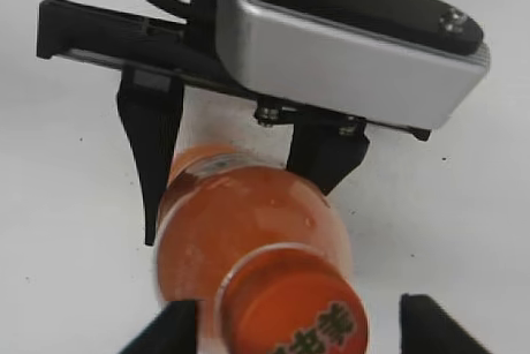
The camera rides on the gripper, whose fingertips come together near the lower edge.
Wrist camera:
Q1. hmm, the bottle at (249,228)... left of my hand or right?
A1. left

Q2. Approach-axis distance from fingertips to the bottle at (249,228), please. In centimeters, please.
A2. 2.6 cm

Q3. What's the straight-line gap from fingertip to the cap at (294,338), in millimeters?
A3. 10 mm

